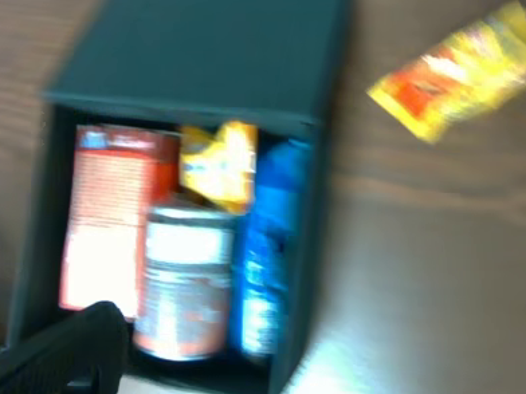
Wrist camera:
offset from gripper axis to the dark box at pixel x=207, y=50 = left 9 centimeters; up 2 centimeters
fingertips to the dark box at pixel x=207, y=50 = 27 centimeters
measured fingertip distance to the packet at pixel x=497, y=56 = 28 centimeters
